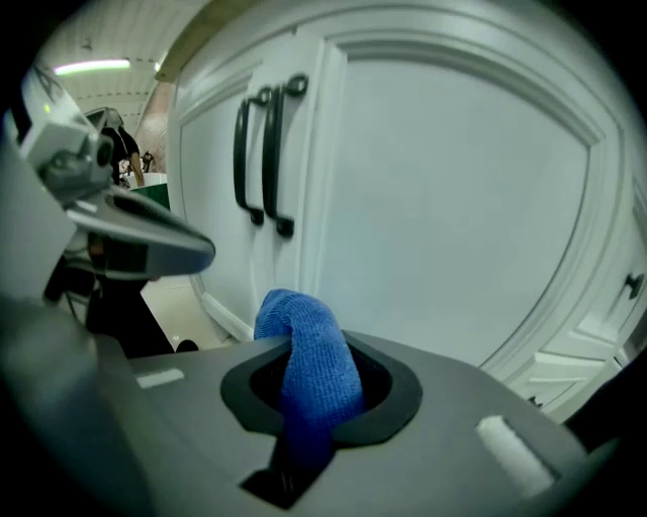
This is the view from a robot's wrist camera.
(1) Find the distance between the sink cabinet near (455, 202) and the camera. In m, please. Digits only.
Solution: 0.074
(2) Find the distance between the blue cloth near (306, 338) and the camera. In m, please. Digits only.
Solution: 0.069
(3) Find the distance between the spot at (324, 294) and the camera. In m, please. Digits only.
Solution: 0.142
